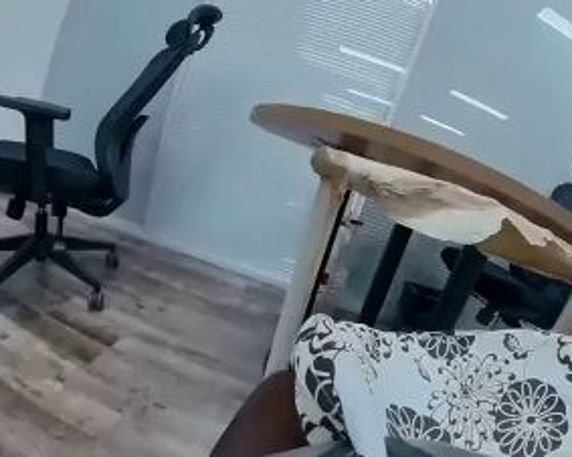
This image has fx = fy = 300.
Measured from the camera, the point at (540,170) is 114.5 cm away.
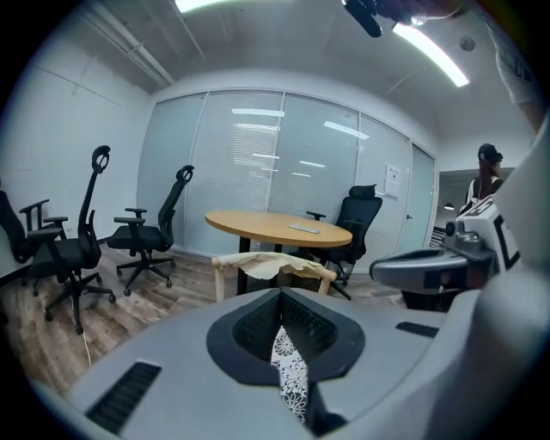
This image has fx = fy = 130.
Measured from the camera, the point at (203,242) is 155.3 cm away.
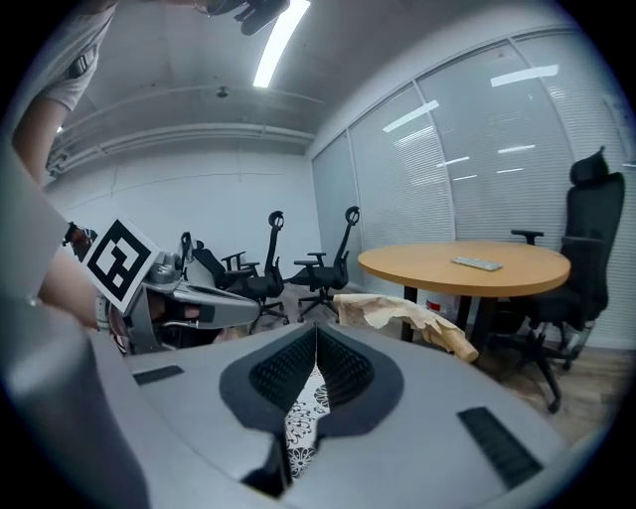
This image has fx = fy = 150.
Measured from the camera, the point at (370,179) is 161.6 cm away.
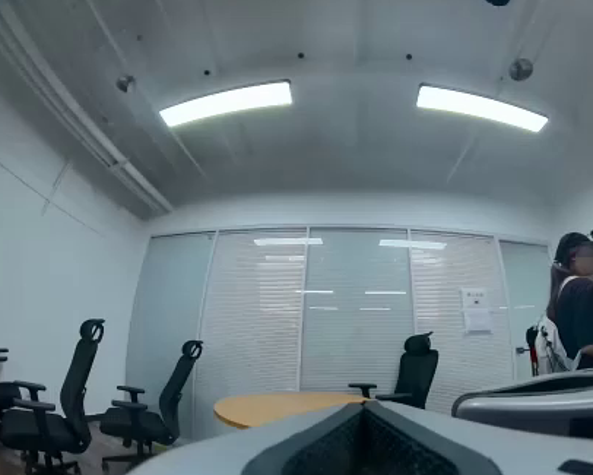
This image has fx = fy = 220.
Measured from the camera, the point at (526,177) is 211.8 cm away.
